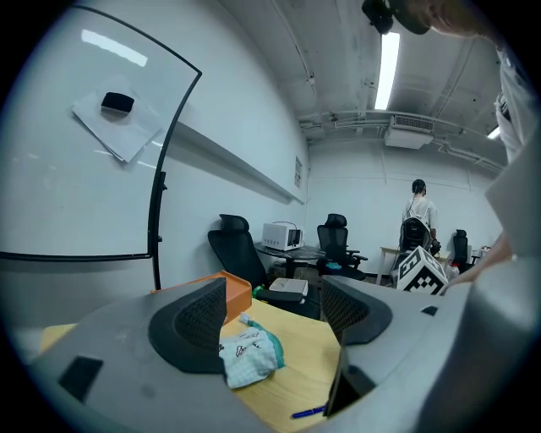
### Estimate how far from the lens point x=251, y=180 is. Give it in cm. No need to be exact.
133 cm

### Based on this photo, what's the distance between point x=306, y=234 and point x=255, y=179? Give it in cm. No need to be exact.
186 cm

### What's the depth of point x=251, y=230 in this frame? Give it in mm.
1390 mm

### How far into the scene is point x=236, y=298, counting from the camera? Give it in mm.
295 mm

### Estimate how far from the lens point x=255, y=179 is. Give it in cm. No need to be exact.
139 cm

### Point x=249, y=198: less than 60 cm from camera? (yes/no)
no

